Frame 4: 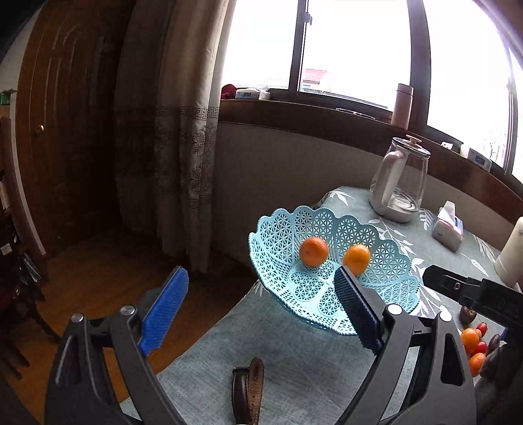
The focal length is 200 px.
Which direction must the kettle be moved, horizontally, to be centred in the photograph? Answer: left
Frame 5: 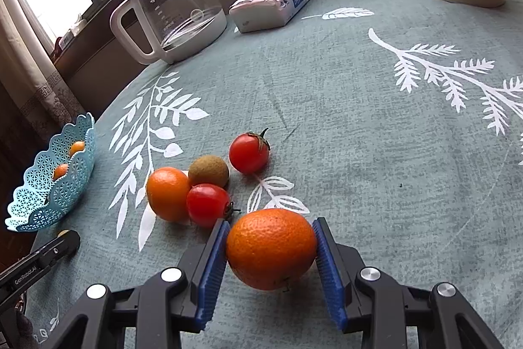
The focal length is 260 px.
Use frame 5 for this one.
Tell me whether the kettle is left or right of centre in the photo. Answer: left
